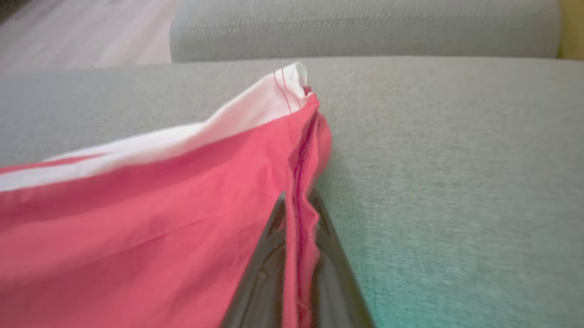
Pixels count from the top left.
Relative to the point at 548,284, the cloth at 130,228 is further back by 35 mm.
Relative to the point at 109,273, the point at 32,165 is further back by 64 mm.
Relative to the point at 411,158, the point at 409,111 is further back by 24 mm.
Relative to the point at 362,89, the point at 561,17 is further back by 102 mm.
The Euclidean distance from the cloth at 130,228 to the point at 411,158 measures 156 mm.
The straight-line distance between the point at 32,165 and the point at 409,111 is 262 mm.
